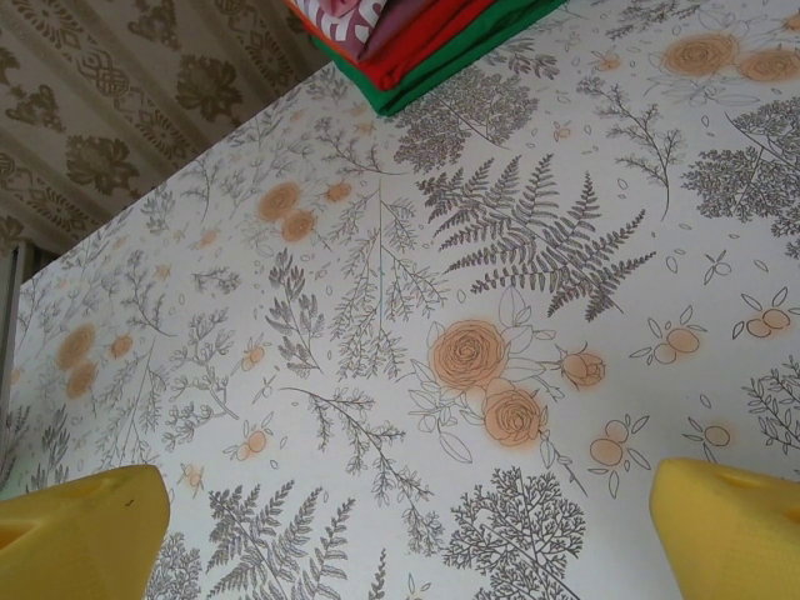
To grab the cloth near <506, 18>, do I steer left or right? right
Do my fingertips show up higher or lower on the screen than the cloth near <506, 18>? lower
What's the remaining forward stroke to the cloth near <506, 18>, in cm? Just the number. 36.0
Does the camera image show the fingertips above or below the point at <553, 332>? below
